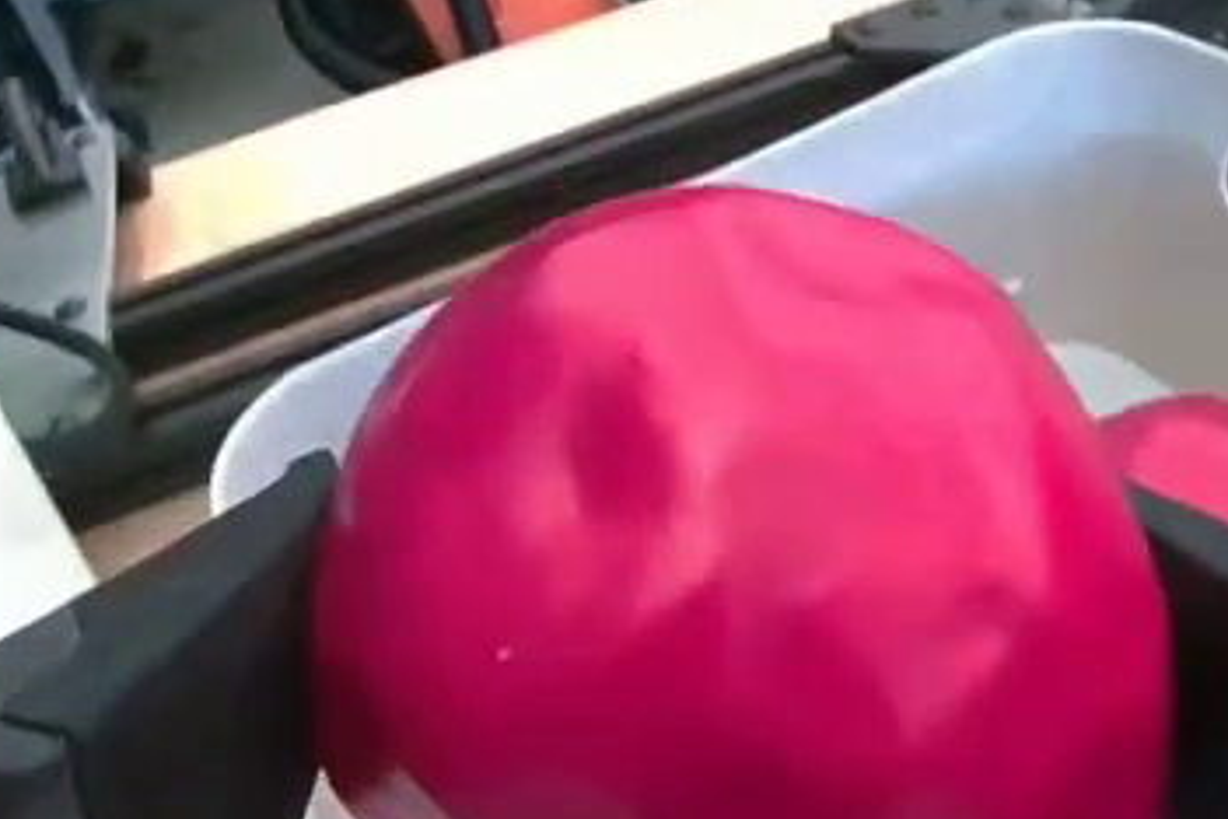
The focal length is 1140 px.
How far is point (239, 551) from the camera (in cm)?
8.3
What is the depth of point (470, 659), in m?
0.074
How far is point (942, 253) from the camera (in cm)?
9.2
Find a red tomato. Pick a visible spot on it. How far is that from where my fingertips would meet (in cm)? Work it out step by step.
Where the fingertips would meet: at (736, 511), depth ≈ 10.9 cm
Red tomato: at (746, 649), depth ≈ 7.0 cm
Ahead = object depth - fingertip depth = 7.0 - 10.9 = -3.9 cm
Right of the fingertips ≈ -0.3 cm
Down from the fingertips ≈ 0.2 cm
Distance = √(ahead² + right² + down²) = √((-3.9)² + (-0.3)² + 0.2²) = 3.9 cm
